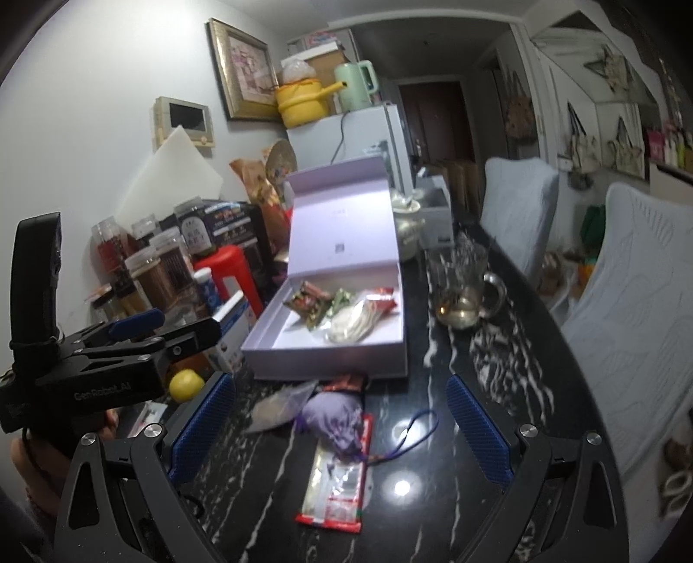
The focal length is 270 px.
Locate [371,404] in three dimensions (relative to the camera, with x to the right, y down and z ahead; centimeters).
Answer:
(3.7, 12.8, 29.7)

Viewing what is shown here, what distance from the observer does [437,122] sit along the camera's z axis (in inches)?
119.90

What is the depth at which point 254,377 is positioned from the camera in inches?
15.01

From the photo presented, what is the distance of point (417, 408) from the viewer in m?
0.274

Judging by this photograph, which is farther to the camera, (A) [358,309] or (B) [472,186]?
(B) [472,186]

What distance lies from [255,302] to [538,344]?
19.70 inches

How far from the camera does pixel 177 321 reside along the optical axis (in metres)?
0.358

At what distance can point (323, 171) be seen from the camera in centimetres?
55.5

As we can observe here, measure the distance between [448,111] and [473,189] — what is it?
2892mm

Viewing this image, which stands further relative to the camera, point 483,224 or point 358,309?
point 483,224

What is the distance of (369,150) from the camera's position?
709mm

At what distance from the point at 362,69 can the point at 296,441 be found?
1.311 metres

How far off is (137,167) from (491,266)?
0.835 m

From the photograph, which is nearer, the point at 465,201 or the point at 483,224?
the point at 483,224

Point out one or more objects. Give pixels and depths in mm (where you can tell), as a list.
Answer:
- small red-brown packet (346, 383): 292 mm
- open lilac box (325, 364): 333 mm
- clear bag (277, 407)
- glass mug (463, 285)
- lilac drawstring pouch (333, 420): 241 mm
- red-and-white packet (338, 484): 206 mm

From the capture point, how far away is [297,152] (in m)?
1.090

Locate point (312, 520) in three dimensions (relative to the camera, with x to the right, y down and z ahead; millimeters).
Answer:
(-25, 203, 177)

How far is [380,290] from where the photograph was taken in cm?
44.8
